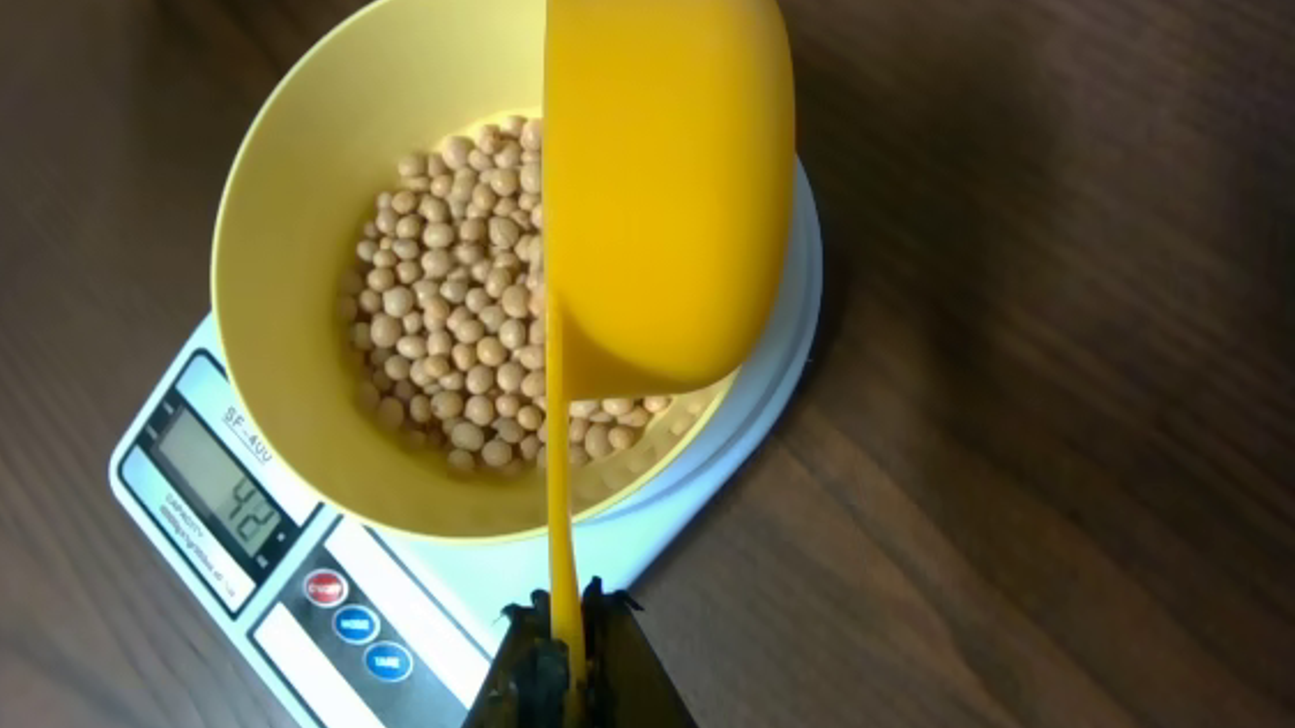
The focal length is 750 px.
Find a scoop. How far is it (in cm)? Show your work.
Pixel: (667, 84)
Opposite edges: (544, 200), (789, 200)
Size in pixels = 789 - 544 = 245 px
True size ≈ 3.2 cm
Distance from the camera = focal length × true size / size in pixels = 750 × 3.2 / 245 = 9.8 cm
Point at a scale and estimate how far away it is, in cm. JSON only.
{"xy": [356, 609], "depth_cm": 21.4}
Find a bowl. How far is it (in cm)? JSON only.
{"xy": [427, 65], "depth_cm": 17.4}
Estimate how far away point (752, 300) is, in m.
0.098
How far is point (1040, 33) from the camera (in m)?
0.208
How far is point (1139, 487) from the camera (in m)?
0.188
